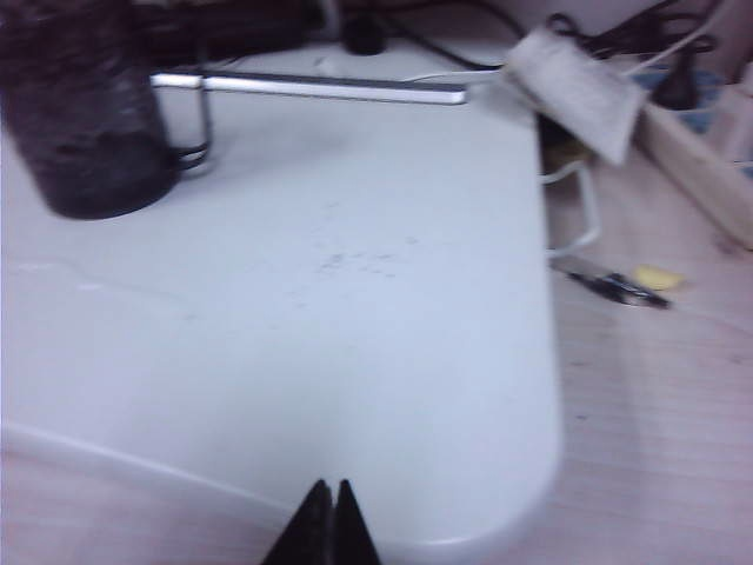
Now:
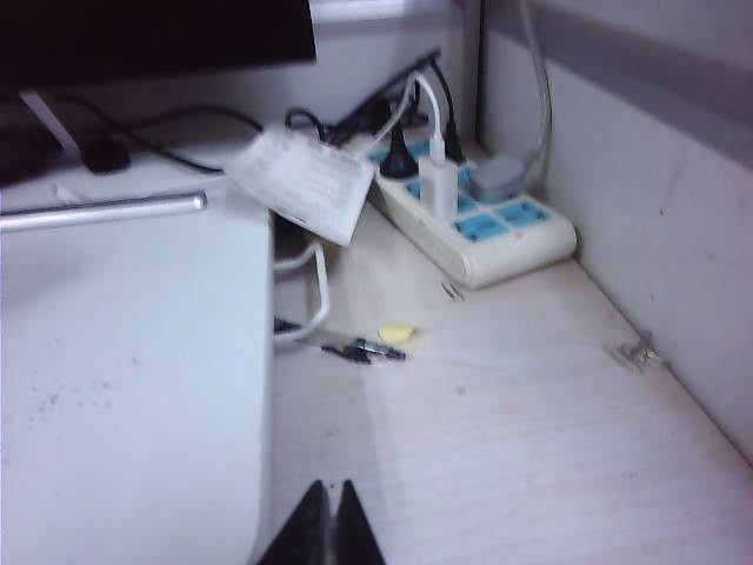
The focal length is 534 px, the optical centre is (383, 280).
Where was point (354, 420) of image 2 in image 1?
[605, 358]
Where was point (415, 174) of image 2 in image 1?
[695, 106]
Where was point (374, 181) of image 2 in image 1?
[642, 106]
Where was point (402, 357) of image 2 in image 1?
[664, 305]
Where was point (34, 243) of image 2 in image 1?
[301, 110]
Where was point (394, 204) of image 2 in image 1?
[663, 135]
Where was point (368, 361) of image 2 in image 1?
[621, 301]
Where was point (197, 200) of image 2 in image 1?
[458, 94]
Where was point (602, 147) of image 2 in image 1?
out of view
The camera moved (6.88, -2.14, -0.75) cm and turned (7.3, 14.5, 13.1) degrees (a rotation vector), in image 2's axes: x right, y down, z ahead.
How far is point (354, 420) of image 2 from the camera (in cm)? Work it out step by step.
Same point in image 1: (605, 358)
Lens distortion: small
Without the rotation = (605, 358) rotated by (-7.3, -14.5, -13.1) degrees = (481, 385)
Shift in x = 481 - 354 = 127 px
Pixels from centre = 481 - 383 = 98 px
Depth = (focal length * move right - pixels from centre * move ahead) / shift = (534 * 6.88 - 98 * (-0.75)) / 127 = (3673.92 - (-73.5)) / 127 = 3747.42 / 127 = 29.5 cm
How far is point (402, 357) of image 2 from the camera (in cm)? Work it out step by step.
Same point in image 1: (664, 305)
Lens distortion: small
Without the rotation = (664, 305) rotated by (-7.3, -14.5, -13.1) degrees = (517, 324)
Shift in x = 517 - 402 = 115 px
Pixels from centre = 517 - 383 = 134 px
Depth = (focal length * move right - pixels from centre * move ahead) / shift = (534 * 6.88 - 134 * (-0.75)) / 115 = (3673.92 - (-100.5)) / 115 = 3774.42 / 115 = 32.8 cm
